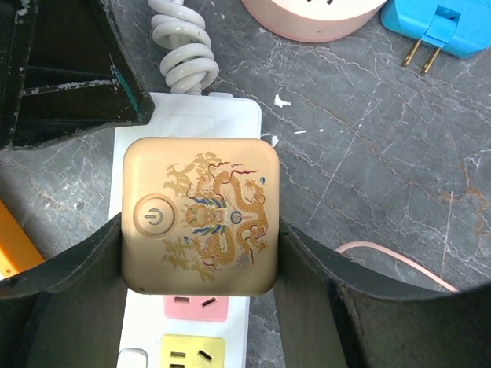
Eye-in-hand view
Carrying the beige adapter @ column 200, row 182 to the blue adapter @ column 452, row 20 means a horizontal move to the right in the frame.
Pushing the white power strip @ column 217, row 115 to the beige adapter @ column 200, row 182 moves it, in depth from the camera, closer
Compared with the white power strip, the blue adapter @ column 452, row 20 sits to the right in the photo.
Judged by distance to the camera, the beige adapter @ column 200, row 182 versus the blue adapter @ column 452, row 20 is closer.
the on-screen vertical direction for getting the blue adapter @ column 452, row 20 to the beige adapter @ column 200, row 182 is down
